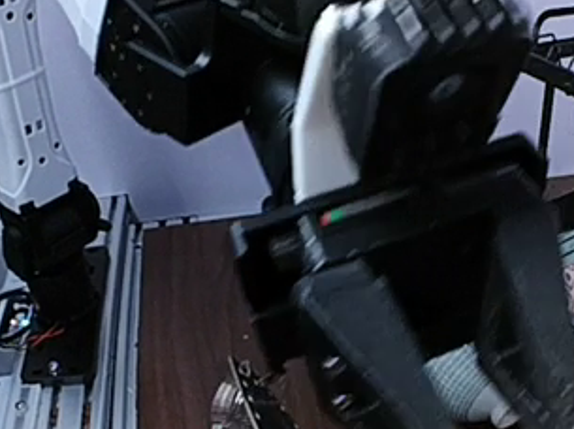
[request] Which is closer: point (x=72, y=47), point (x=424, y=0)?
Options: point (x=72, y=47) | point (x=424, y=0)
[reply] point (x=424, y=0)
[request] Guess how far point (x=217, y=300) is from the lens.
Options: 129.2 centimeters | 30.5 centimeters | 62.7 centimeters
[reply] 62.7 centimeters
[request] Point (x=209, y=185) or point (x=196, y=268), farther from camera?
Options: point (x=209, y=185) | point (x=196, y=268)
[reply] point (x=209, y=185)
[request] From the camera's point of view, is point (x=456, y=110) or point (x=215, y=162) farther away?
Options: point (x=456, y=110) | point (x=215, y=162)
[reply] point (x=215, y=162)
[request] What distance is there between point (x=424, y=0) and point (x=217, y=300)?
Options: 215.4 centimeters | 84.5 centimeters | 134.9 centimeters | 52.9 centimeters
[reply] 52.9 centimeters
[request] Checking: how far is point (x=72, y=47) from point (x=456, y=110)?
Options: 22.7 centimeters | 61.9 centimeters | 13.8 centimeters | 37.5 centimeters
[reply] 61.9 centimeters
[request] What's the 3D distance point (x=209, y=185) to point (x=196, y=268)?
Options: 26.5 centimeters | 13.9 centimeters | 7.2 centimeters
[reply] 13.9 centimeters
